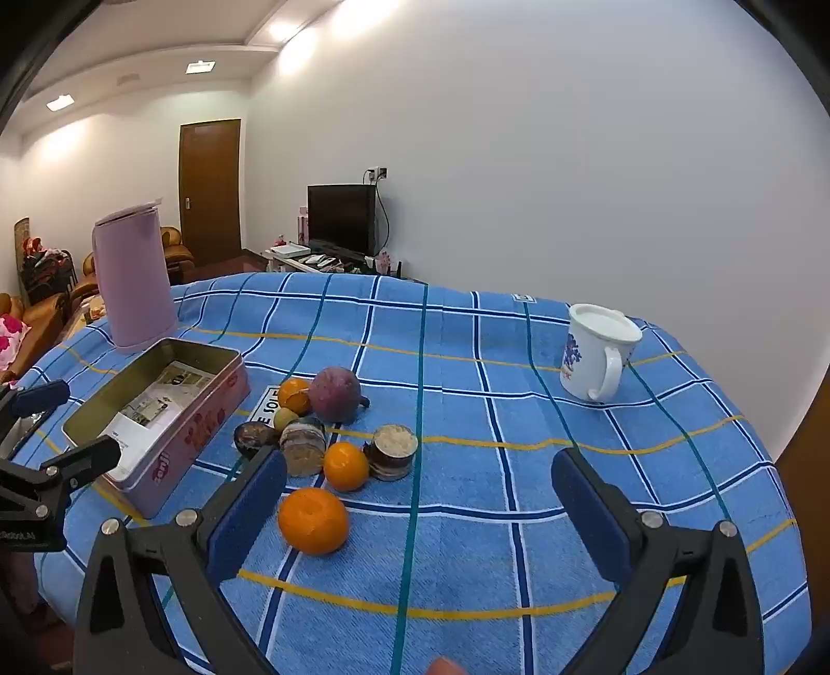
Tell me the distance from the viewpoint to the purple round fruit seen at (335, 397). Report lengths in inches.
~10.9 in
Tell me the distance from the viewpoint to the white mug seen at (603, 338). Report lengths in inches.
~12.1 in
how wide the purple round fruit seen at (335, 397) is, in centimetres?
~5.0 cm
